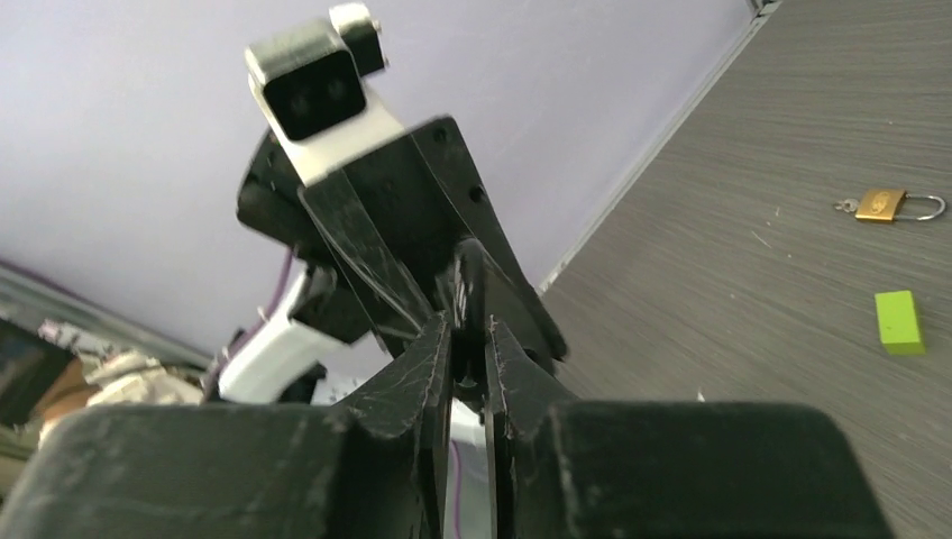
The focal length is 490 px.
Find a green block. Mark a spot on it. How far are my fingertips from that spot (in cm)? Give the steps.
Where the fingertips would meet: at (468, 325), depth ≈ 14.9 cm
Green block: at (900, 336), depth ≈ 40.5 cm
Forward = object depth - fingertip depth = 40.5 - 14.9 = 25.6 cm
Right of the fingertips ≈ 36.0 cm
Down from the fingertips ≈ 3.9 cm
Total distance = √(forward² + right² + down²) = √(25.6² + 36.0² + 3.9²) = 44.3 cm
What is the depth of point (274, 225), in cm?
29.7
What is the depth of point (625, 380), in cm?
59.8
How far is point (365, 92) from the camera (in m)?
0.235
